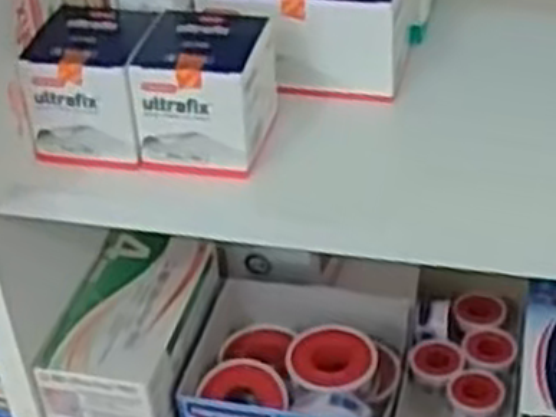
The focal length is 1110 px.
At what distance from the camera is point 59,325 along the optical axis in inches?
25.72

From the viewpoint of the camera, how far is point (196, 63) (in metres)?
0.502

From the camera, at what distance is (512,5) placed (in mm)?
608

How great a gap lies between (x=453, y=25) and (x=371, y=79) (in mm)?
79

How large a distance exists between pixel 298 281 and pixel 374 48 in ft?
0.773

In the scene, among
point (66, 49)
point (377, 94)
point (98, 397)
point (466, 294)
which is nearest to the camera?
point (66, 49)

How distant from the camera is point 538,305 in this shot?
0.629 m

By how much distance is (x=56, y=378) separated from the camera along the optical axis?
2.058 ft

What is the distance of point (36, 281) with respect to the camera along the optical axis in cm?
65.1

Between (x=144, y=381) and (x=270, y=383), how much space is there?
87 millimetres

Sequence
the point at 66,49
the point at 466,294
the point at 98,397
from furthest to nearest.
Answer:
the point at 466,294 → the point at 98,397 → the point at 66,49

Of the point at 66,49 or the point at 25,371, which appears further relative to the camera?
the point at 25,371

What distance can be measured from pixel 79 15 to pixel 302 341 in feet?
0.820

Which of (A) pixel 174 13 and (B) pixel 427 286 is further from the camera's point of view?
(B) pixel 427 286

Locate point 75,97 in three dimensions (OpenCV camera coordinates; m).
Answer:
(-0.096, -0.053, 0.524)

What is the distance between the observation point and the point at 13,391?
63.5 centimetres

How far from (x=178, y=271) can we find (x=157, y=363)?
0.072 metres

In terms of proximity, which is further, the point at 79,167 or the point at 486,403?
the point at 486,403

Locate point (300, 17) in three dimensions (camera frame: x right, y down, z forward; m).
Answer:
(0.011, -0.095, 0.557)

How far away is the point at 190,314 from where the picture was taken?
2.196 ft

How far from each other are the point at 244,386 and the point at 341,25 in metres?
0.240

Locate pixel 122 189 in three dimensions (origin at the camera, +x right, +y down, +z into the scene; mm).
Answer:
(-79, -10, 560)

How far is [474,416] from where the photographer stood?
673mm
